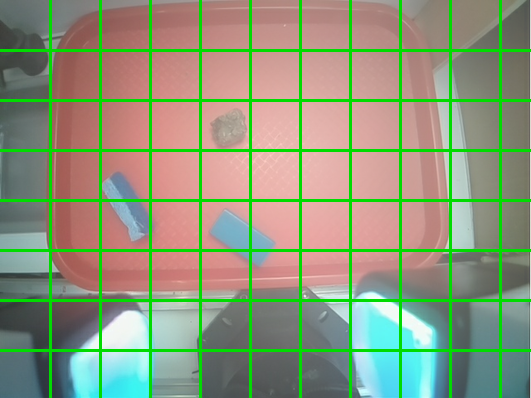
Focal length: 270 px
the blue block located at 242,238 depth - 256mm
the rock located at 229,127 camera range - 264mm
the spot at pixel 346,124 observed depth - 273mm
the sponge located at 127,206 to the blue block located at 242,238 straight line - 108mm
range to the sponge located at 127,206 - 244mm
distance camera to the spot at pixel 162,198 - 265mm
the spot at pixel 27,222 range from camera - 269mm
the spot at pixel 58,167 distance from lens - 256mm
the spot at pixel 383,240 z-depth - 266mm
